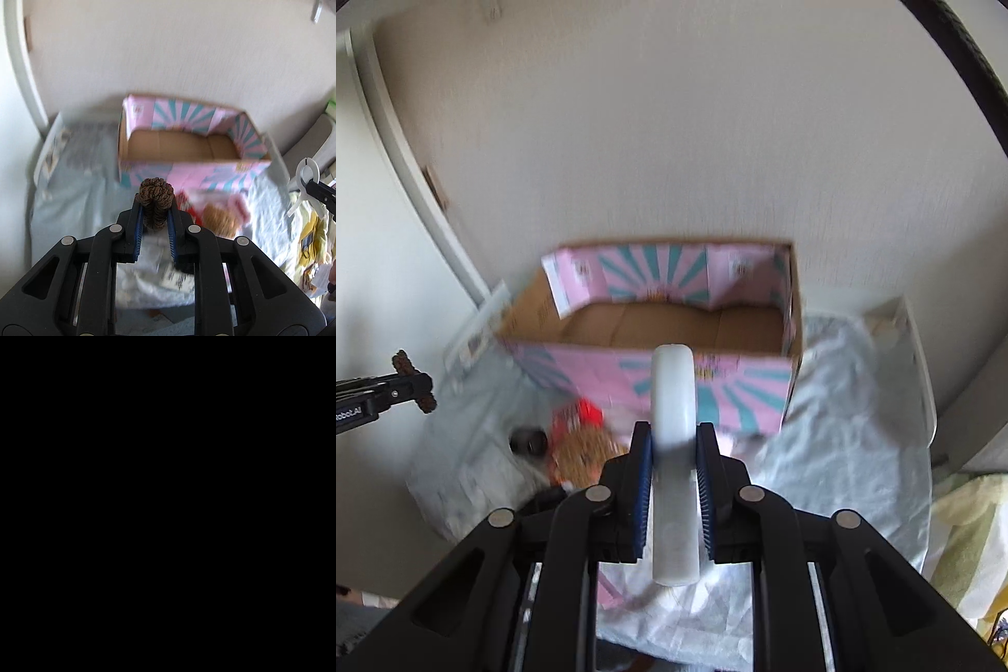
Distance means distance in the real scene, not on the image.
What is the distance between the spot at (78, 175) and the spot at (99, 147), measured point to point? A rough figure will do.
93 millimeters
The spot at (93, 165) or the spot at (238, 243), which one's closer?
the spot at (238, 243)
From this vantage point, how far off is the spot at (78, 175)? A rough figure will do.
309 millimeters
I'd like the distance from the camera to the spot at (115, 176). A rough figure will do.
335 millimeters
